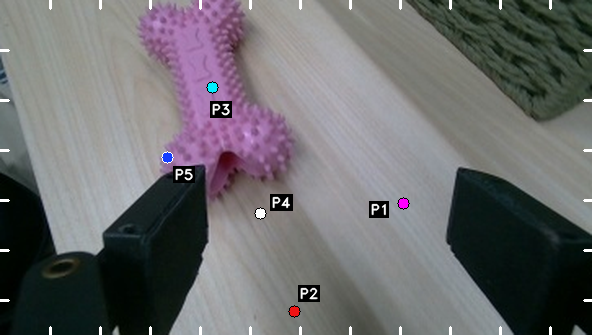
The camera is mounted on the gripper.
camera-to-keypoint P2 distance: 14.5 cm
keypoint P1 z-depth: 15.9 cm
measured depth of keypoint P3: 16.1 cm
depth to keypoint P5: 14.9 cm
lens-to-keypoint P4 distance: 16.4 cm
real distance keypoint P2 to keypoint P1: 6.6 cm
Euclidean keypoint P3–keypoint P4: 6.2 cm
